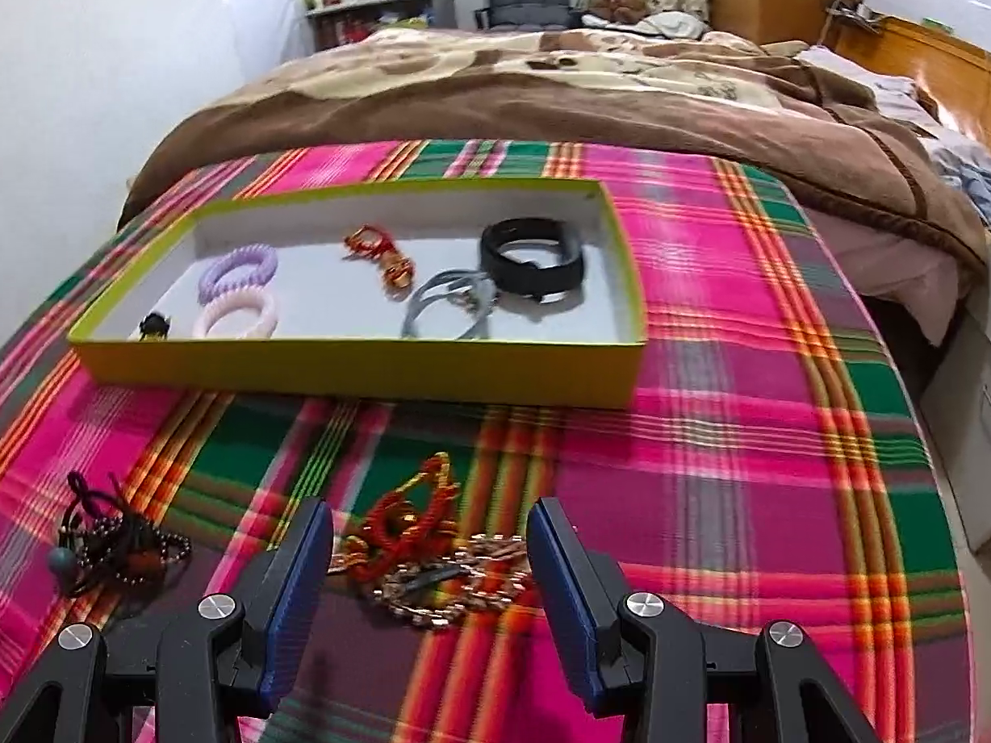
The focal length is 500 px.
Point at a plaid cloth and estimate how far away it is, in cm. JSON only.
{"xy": [763, 483], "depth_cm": 14.8}
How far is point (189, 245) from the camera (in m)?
0.315
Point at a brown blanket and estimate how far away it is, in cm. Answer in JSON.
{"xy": [462, 97], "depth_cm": 74.4}
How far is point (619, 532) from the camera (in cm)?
14.7
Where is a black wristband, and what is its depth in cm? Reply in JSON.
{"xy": [525, 279], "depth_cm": 22.5}
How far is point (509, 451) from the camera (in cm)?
17.6
